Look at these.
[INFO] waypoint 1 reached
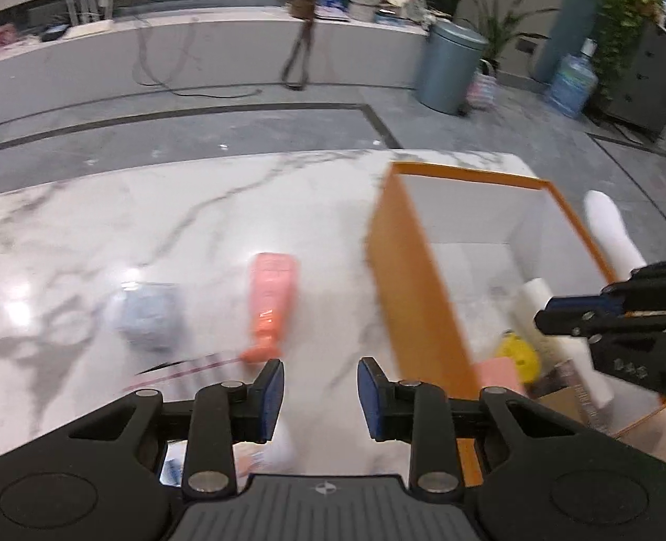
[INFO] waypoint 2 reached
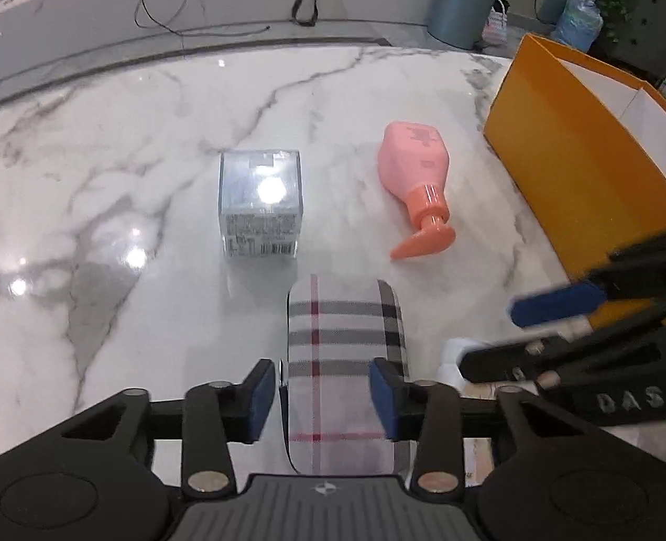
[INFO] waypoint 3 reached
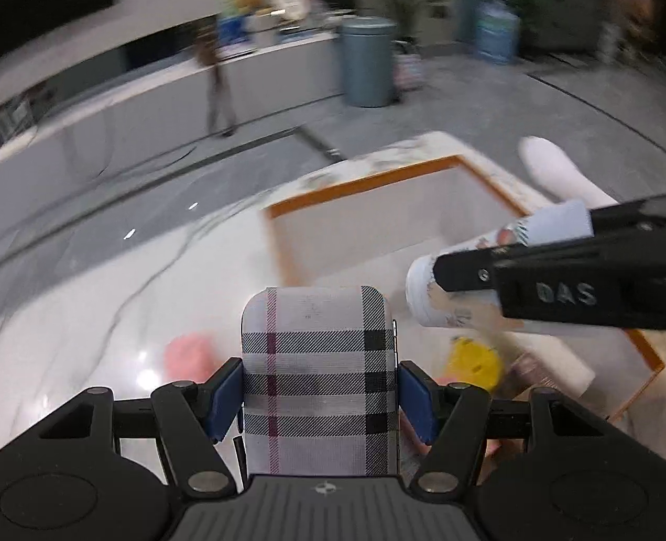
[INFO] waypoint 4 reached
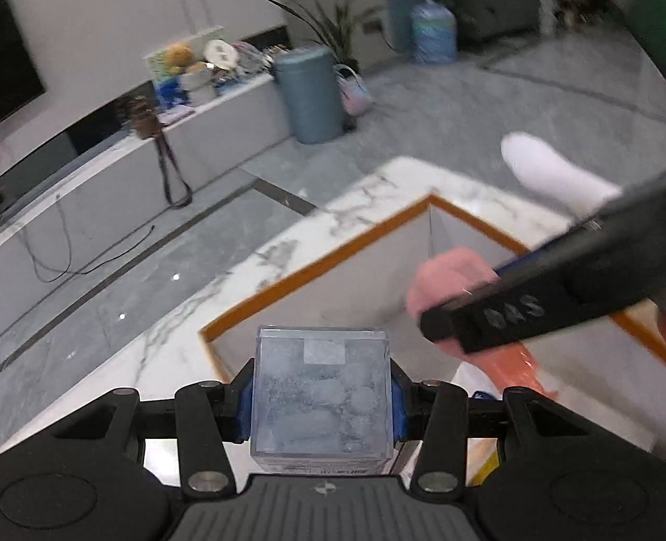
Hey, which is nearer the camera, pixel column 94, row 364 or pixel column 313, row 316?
pixel column 313, row 316
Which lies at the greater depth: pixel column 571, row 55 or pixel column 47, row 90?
pixel column 571, row 55
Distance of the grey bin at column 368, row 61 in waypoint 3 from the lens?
roughly 147.8 centimetres
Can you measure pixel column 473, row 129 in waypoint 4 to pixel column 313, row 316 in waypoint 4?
roughly 143.1 centimetres
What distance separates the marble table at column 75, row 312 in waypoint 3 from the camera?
roughly 42.3 centimetres
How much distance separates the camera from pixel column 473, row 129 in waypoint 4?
roughly 144.7 centimetres
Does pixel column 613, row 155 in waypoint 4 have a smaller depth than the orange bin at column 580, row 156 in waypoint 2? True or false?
false
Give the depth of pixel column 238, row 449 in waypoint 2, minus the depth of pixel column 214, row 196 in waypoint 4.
-128.7 centimetres
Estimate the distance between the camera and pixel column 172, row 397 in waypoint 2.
roughly 18.1 centimetres
